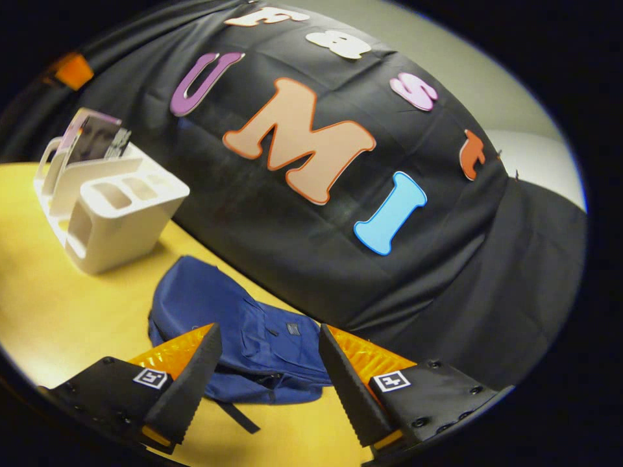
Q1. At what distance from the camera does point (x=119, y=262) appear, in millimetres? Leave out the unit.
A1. 235

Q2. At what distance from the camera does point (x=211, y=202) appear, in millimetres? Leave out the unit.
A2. 548

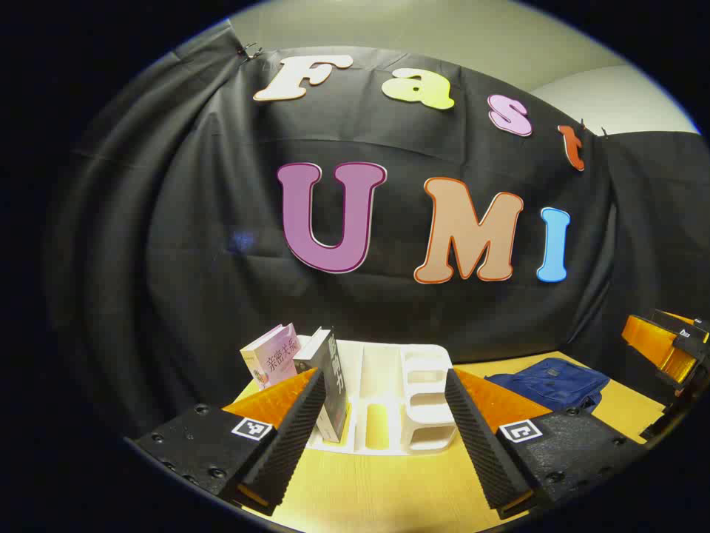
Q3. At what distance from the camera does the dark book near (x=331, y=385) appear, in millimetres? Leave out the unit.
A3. 368

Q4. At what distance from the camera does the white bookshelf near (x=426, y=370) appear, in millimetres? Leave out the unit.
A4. 376

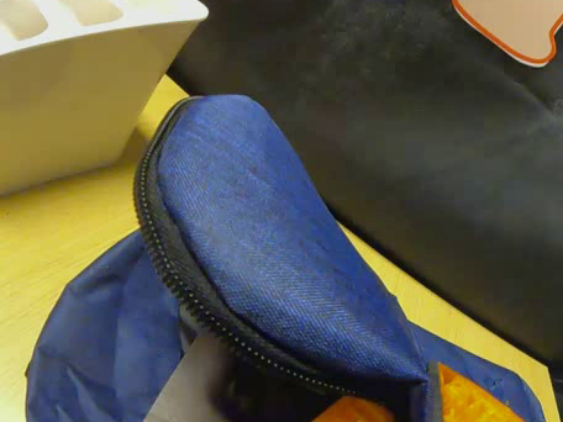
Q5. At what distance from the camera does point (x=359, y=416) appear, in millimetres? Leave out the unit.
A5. 99

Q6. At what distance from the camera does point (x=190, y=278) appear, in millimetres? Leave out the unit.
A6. 111

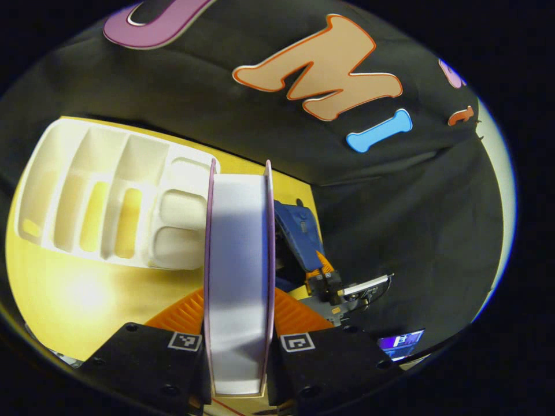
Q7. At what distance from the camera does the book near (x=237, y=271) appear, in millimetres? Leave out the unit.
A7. 97

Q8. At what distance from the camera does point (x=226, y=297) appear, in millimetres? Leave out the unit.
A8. 89

